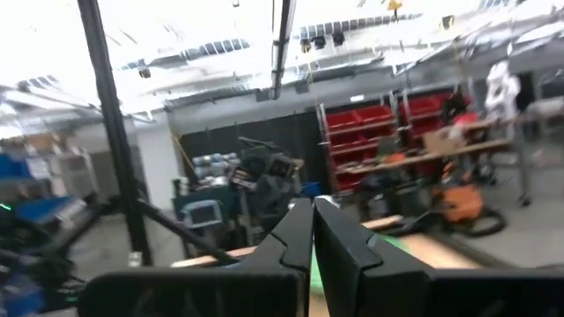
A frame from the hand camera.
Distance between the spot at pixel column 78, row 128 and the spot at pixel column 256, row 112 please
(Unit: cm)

around 254.3cm

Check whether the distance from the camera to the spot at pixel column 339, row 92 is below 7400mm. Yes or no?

yes

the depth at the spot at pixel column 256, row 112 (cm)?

around 470.3cm

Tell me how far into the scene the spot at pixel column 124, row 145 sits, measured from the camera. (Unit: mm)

around 679mm

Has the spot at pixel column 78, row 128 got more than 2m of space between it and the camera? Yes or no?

yes

